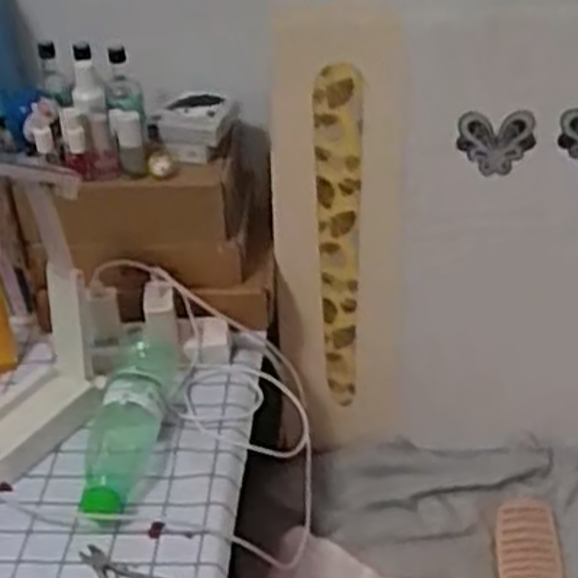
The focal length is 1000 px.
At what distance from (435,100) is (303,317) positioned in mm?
298

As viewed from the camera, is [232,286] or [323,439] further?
[323,439]

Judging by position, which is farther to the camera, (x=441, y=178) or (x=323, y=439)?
(x=323, y=439)

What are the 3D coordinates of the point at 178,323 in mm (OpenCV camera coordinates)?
(-116, 37, 1055)

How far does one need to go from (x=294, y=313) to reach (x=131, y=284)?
0.208 meters

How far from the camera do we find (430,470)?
3.870 feet

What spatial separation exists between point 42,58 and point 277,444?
462 millimetres

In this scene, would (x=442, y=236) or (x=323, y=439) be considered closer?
(x=442, y=236)

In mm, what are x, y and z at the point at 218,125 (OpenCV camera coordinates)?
(-76, -175, 1082)

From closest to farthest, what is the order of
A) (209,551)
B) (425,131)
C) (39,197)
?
(209,551), (39,197), (425,131)

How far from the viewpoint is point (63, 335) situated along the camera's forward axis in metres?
1.011

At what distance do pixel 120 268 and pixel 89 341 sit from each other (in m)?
0.084

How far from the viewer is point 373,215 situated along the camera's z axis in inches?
43.63

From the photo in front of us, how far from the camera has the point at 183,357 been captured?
103.1 cm

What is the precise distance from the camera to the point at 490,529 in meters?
1.130

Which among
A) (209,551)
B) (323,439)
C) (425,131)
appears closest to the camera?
(209,551)

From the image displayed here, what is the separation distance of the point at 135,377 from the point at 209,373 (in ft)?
0.313

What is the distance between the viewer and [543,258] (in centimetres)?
116.7

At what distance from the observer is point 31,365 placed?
1039 mm

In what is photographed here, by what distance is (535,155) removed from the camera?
1.060 m

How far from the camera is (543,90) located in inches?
39.34

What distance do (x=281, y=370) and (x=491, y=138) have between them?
12.88 inches

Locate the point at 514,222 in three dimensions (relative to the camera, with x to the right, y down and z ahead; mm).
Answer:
(254, -75, 1128)
